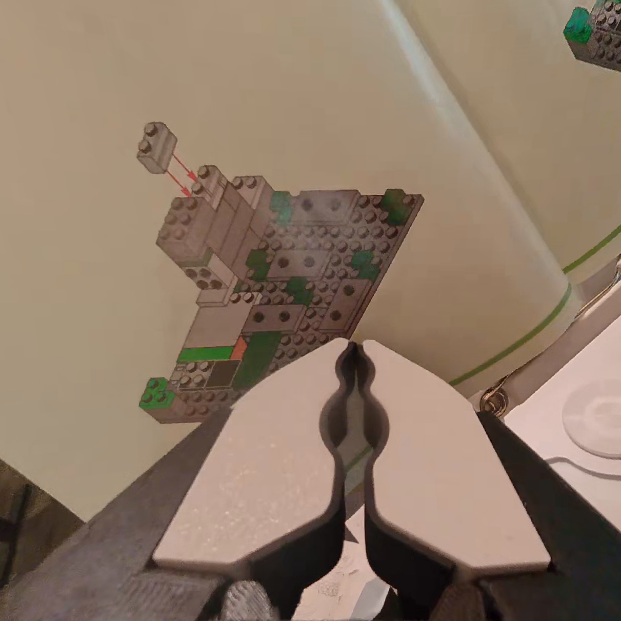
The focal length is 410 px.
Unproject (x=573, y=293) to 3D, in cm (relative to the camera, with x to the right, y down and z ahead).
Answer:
(9.2, -0.5, 13.6)

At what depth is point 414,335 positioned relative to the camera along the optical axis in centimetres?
13.6

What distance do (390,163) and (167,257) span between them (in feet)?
0.236

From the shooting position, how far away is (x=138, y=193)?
0.131 m

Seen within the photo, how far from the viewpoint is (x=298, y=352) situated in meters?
0.138

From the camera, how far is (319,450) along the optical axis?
0.264 feet

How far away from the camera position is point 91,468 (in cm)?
14.6

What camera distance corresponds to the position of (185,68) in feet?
0.414

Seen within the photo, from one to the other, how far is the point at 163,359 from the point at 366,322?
0.222 feet

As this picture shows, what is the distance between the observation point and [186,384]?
0.144 metres

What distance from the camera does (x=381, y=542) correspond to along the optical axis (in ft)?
0.210

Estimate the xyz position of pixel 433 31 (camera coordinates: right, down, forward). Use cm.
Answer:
(3.9, -8.2, 13.7)

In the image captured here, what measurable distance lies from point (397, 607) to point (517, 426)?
158 millimetres

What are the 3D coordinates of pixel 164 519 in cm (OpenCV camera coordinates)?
(-2.4, 3.6, 6.8)

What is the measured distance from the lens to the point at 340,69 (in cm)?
12.6

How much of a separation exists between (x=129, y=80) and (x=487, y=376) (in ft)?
0.450
